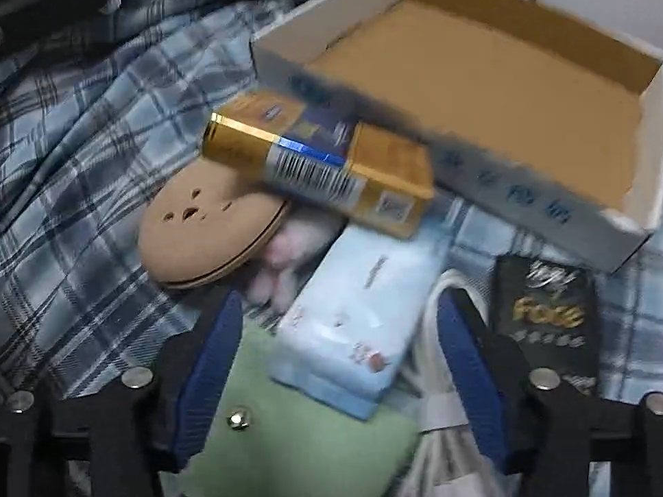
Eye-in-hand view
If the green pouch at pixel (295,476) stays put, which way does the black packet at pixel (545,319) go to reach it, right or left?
Left.
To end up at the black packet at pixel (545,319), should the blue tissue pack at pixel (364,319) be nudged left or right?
Right.
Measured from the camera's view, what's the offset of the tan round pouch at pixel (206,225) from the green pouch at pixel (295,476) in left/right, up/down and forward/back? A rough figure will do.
Left: 1 in; up: 3 in; forward: 2 in.
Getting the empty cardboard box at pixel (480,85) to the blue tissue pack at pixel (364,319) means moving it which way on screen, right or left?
Left.
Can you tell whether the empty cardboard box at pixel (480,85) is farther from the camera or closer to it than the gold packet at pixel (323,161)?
Farther.
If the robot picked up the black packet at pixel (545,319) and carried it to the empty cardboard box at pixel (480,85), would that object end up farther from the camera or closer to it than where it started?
Farther.
